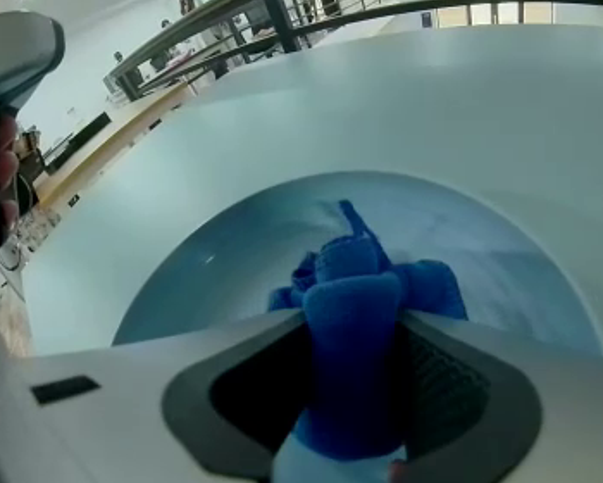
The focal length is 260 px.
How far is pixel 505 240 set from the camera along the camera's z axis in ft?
0.36

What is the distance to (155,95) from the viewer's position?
112.4 centimetres

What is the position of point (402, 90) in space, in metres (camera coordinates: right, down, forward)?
(0.128, -0.193, 0.277)

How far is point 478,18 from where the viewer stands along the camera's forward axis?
14.399 ft

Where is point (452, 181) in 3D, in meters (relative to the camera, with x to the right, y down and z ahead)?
(0.113, -0.041, 0.169)

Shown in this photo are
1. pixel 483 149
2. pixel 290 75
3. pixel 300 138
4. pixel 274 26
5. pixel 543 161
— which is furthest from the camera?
pixel 274 26

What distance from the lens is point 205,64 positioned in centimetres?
107.5

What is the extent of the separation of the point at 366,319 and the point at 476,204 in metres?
0.09

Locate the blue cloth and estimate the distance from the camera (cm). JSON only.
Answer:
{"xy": [354, 292], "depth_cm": 9.4}

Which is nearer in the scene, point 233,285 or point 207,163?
point 233,285

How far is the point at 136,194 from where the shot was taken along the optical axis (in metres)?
0.38

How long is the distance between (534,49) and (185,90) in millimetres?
1343

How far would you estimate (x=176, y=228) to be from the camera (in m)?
0.28

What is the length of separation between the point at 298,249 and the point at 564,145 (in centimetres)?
23.5

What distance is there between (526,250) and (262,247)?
0.554 ft

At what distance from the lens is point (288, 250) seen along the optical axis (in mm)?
191

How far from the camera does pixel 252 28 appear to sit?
8.954 feet

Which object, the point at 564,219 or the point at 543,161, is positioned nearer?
the point at 564,219
